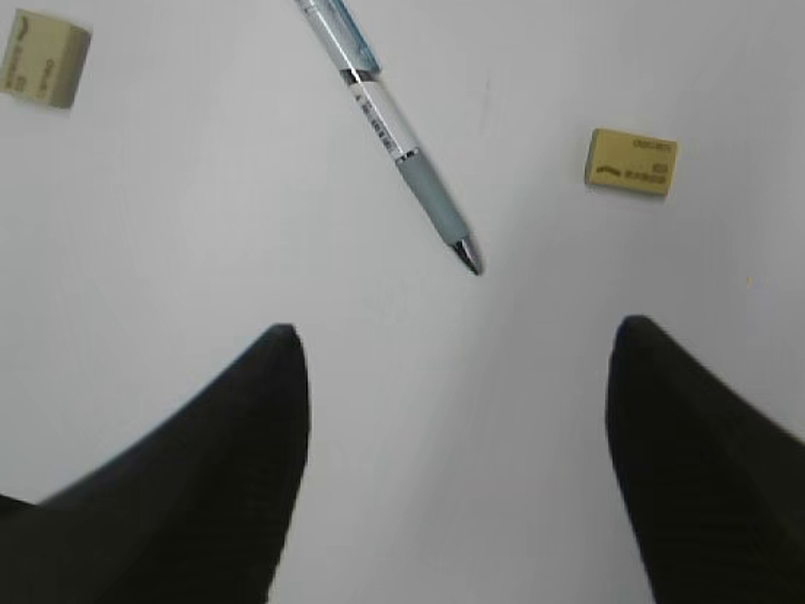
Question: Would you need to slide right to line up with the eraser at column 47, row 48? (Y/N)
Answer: N

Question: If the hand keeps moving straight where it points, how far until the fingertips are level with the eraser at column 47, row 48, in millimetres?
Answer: About 171 mm.

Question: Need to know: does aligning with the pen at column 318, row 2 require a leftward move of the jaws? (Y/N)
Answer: Y

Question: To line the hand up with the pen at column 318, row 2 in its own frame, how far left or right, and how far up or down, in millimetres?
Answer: Move the gripper 50 mm left and 39 mm up.

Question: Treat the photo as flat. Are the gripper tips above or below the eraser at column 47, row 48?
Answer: The gripper tips appear below the eraser at column 47, row 48 in the photo.

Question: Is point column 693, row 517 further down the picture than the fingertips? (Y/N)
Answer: Y.

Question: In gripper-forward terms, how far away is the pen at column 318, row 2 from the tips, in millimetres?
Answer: Looks like 182 mm.

